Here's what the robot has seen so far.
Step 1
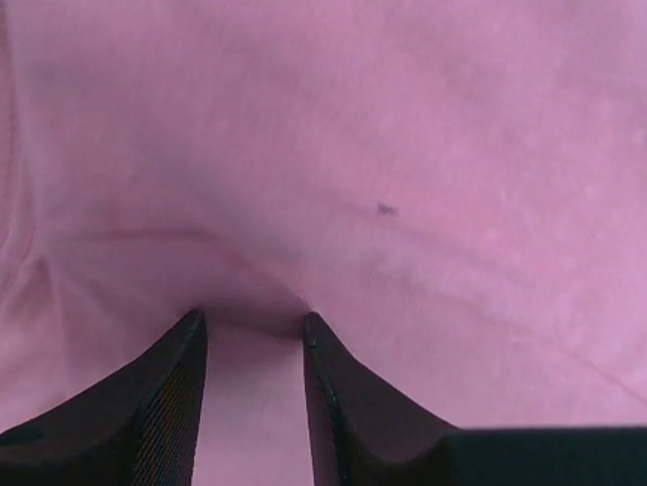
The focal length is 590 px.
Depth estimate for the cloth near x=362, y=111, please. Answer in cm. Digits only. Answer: 14.8
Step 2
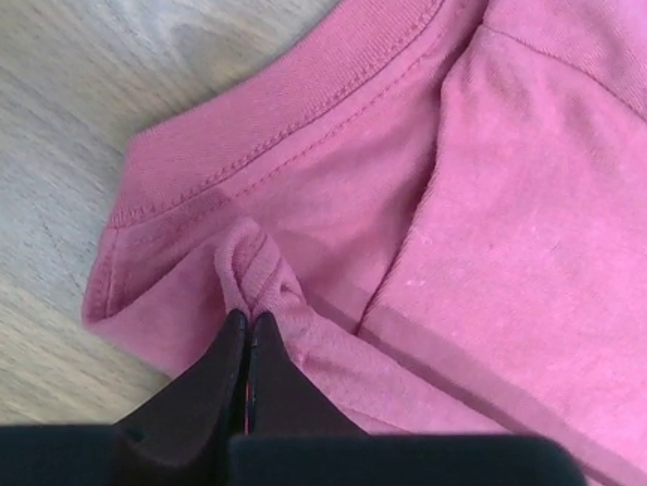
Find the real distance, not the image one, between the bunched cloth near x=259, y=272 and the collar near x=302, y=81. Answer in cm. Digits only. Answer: 5.5
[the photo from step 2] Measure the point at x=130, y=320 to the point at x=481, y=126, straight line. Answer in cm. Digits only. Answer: 11.7
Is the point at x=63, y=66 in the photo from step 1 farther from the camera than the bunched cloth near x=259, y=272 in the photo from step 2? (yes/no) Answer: no
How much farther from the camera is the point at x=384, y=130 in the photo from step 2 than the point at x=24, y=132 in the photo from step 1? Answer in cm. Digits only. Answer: 4.2
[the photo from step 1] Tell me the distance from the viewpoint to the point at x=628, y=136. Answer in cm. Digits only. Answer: 16.5
